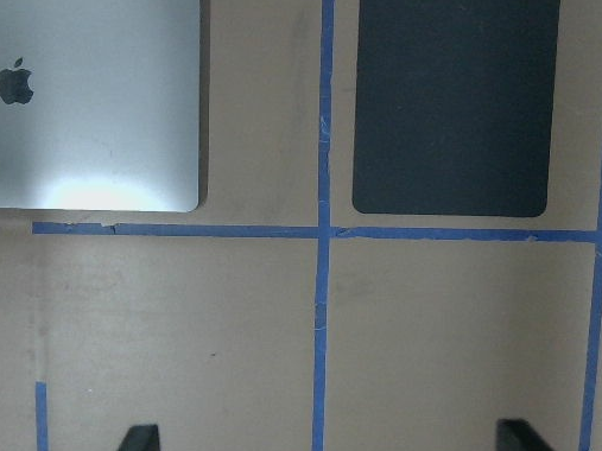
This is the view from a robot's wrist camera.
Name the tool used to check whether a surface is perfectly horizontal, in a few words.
A spirit level
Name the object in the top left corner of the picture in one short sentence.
It is a silver Apple laptop.
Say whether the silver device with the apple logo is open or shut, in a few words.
Shut, with its lid down.
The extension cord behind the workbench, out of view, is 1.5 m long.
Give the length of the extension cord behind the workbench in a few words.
1.5 m
Please tell me the depth of the spot at pixel x=341, y=105 as seen from the camera. Roughly is fine.
~46 cm.
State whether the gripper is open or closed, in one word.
Open
